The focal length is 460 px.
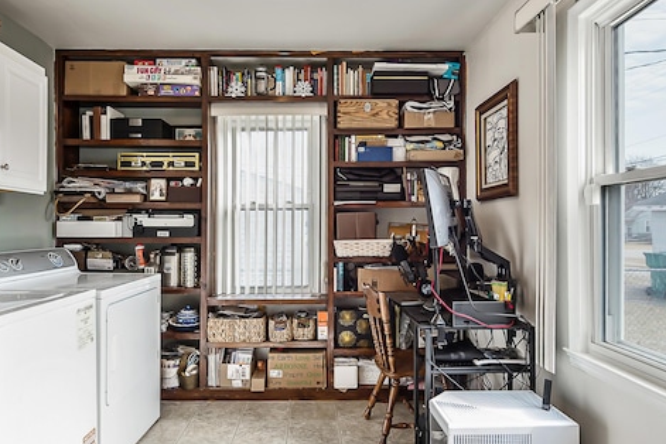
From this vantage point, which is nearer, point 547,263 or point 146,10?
point 547,263

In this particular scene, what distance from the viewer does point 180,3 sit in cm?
264

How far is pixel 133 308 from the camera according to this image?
101 inches

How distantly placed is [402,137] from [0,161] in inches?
97.4

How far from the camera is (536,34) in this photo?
7.43ft

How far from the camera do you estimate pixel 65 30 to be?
3040 millimetres

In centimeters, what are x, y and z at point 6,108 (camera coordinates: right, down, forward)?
(-169, -59, 238)

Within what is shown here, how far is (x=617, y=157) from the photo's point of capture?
1.90 metres

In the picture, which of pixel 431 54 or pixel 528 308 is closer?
pixel 528 308

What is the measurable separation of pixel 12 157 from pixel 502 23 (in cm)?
284

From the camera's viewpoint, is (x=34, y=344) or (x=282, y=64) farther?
(x=282, y=64)

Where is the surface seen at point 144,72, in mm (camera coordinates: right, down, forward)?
(-1343, -1063, 3293)

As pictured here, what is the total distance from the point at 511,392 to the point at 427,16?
85.2 inches

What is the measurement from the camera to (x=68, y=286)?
231 cm

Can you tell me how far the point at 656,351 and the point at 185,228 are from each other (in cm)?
288

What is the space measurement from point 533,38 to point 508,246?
111cm

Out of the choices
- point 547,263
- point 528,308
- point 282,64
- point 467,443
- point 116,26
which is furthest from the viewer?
point 282,64

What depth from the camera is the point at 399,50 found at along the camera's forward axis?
3.38 meters

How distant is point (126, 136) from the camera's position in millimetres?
3396

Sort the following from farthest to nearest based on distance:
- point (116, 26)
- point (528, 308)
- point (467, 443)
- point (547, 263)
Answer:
point (116, 26)
point (528, 308)
point (547, 263)
point (467, 443)

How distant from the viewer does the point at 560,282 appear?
2.07 meters

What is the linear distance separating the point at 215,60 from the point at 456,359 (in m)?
2.69

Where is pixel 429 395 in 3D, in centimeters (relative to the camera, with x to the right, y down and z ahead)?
(44, 79, 207)
